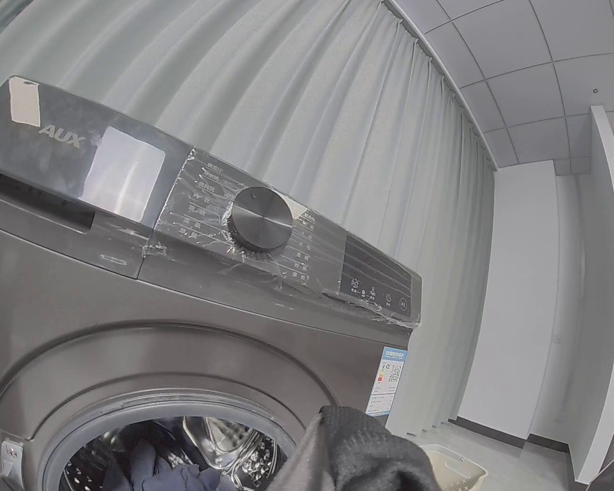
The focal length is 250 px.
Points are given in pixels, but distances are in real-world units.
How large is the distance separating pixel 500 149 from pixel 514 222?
90.7cm

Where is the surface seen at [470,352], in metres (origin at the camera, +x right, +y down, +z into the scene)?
(1.511, 0.967, 1.816)

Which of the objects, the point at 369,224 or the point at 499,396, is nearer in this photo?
the point at 369,224

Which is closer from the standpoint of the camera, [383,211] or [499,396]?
[383,211]

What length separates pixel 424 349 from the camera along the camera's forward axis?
133.3cm

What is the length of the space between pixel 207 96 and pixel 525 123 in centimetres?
282.3

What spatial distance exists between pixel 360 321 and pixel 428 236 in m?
1.30

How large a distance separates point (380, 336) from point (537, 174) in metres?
3.23

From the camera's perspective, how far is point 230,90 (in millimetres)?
788

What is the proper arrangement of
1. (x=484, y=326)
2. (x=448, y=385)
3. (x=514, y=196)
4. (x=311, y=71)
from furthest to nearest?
(x=514, y=196), (x=484, y=326), (x=448, y=385), (x=311, y=71)

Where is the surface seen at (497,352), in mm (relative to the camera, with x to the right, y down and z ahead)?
(1770, 950, 1710)

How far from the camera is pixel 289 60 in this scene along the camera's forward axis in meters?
0.94

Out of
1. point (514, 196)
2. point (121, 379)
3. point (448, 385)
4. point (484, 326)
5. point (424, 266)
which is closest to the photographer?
point (121, 379)

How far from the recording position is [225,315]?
207mm

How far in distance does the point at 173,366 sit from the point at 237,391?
6.9cm

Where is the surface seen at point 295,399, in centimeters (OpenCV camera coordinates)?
(-1.7, 17.5, 24.7)

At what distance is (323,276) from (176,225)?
149 millimetres

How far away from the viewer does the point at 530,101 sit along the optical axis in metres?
1.57

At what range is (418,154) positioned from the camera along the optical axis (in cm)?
140.1

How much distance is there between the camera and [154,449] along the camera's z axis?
0.33 m

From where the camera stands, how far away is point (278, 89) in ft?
2.96

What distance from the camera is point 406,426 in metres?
1.24
